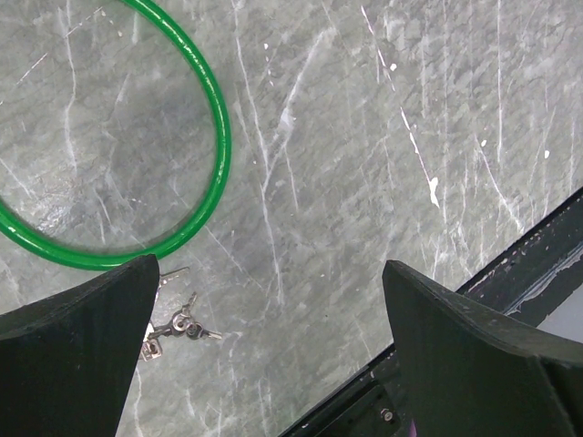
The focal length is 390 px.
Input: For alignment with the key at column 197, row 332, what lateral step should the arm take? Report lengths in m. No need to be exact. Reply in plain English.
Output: Roughly 0.07m left for the key at column 197, row 332.
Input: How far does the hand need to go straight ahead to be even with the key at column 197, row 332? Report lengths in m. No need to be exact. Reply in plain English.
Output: Roughly 0.06m.
